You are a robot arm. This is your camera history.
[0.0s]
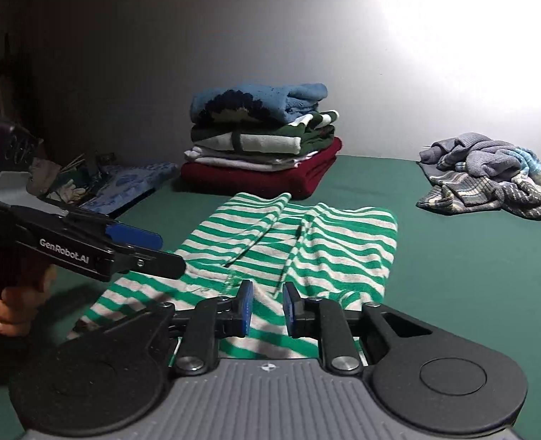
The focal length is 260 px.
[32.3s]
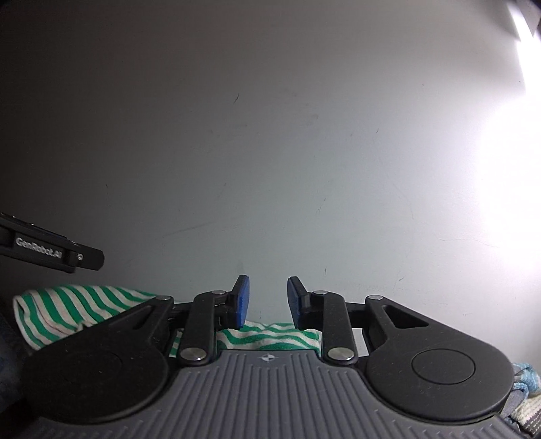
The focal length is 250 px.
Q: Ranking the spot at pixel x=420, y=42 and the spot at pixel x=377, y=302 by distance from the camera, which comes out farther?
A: The spot at pixel x=420, y=42 is the more distant one.
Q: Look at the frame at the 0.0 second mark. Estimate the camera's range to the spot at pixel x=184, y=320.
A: 83 mm.
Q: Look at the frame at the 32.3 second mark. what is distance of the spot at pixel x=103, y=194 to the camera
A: Close to 381 mm.
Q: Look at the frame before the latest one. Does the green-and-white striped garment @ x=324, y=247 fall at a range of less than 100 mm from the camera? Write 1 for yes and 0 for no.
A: 0
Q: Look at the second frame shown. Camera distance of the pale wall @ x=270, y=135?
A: Estimated at 337 mm.
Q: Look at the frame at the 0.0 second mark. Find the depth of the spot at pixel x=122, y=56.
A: 711 mm from the camera.
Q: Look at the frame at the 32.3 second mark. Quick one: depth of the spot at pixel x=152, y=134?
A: Around 356 mm.
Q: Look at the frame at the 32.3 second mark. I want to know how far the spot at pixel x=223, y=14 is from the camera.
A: Depth: 320 mm.
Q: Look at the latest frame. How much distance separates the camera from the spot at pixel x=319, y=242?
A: I'd estimate 346 mm.
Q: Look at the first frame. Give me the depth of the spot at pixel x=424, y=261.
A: I'd say 262 mm.
